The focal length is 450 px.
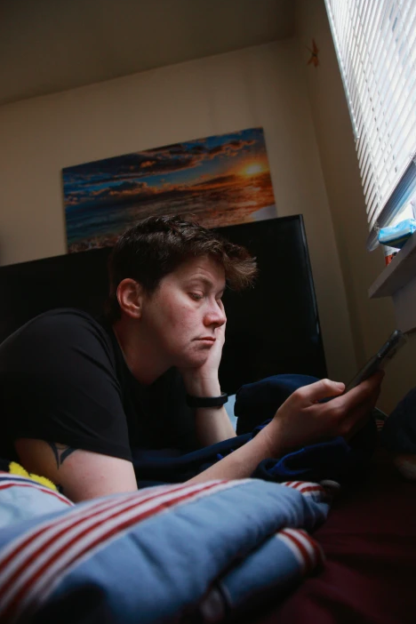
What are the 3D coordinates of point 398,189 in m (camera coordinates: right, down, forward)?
(0.41, -0.26, 0.96)

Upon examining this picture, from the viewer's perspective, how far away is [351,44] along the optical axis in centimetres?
127

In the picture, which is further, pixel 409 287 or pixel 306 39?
pixel 306 39

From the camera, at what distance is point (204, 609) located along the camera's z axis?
0.91 ft

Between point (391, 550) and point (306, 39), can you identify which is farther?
point (306, 39)

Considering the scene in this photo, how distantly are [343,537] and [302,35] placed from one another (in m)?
2.42

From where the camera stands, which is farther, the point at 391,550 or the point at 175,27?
the point at 175,27

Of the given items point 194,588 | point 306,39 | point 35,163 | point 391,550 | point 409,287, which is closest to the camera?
point 194,588

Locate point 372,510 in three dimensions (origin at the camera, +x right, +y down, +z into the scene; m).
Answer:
(0.18, 0.22, 0.49)

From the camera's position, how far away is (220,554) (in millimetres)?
284

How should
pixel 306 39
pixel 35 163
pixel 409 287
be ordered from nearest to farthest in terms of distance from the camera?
pixel 409 287
pixel 306 39
pixel 35 163

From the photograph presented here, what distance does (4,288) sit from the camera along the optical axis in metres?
2.07

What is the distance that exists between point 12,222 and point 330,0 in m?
1.88

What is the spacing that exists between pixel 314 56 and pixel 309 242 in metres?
0.82

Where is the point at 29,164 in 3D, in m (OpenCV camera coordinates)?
(-1.01, -0.83, 2.55)

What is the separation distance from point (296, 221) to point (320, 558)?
1733 millimetres

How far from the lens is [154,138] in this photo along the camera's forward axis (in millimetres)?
2440

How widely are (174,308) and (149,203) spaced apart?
5.01 feet

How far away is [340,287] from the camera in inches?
82.7

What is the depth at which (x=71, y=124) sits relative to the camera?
2553mm

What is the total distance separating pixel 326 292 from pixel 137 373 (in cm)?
136

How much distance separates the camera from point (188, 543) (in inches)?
10.9

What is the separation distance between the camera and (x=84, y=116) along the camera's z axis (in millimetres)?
2543
